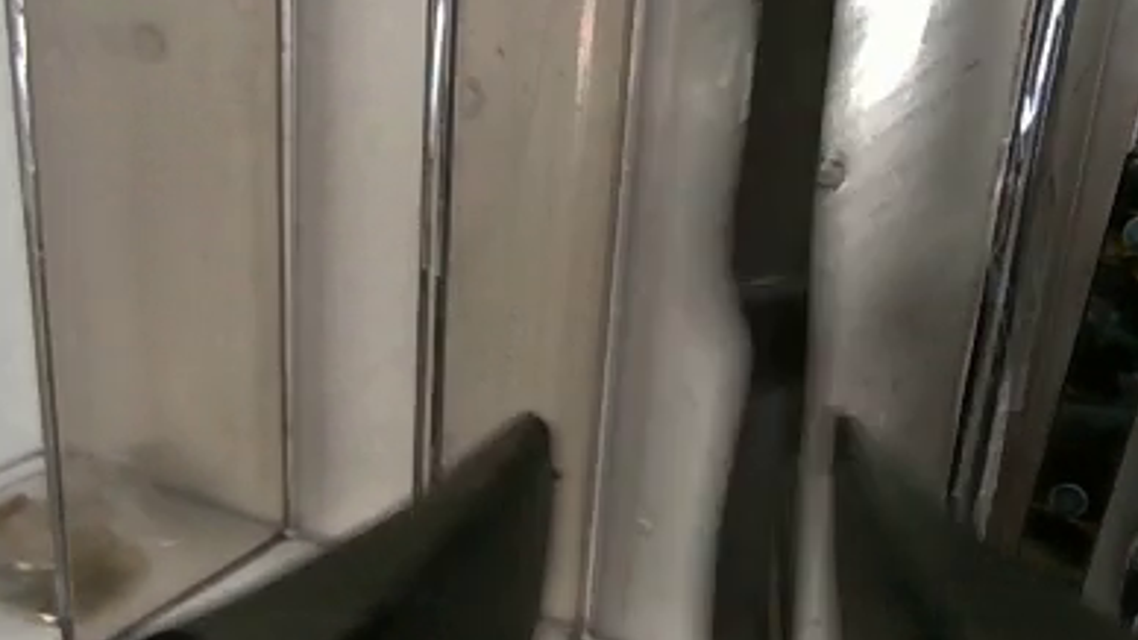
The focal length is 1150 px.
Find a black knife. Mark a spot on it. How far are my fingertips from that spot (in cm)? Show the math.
Where the fingertips would meet: pixel (691, 445), depth ~ 14.9 cm
Black knife: pixel (775, 195), depth ~ 20.5 cm
Ahead = object depth - fingertip depth = 20.5 - 14.9 = 5.6 cm
Right of the fingertips ~ 1.3 cm
Down from the fingertips ~ -3.8 cm
Straight-line distance = sqrt(ahead**2 + right**2 + down**2) = sqrt(5.6**2 + 1.3**2 + (-3.8)**2) = 6.9 cm
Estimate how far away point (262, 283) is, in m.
0.251
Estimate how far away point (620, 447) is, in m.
0.232
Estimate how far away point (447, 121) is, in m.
0.226
